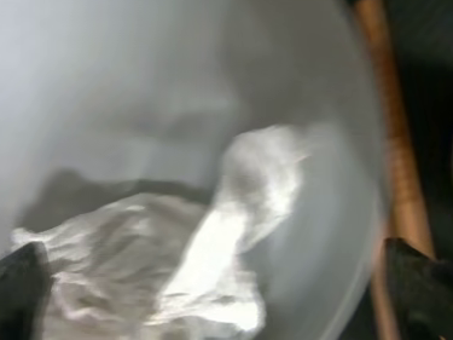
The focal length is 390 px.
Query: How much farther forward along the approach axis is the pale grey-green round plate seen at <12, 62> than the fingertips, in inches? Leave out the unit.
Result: 2.6
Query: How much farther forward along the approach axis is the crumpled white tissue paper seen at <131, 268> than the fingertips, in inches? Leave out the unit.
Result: 1.1
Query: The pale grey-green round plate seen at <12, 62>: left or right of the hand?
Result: left
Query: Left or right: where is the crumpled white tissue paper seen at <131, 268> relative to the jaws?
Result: left
